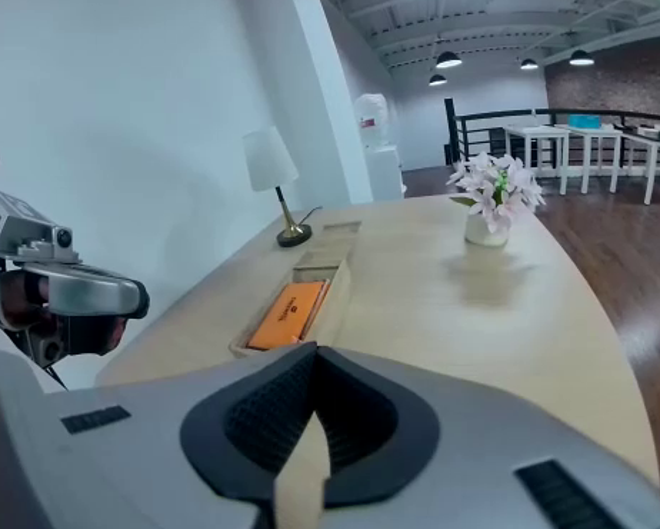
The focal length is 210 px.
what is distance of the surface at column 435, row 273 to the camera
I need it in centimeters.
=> Its depth is about 43.1 cm.
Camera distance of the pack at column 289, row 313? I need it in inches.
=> About 13.0 in.
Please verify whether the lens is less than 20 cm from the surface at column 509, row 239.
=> no
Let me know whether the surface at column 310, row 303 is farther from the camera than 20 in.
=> no
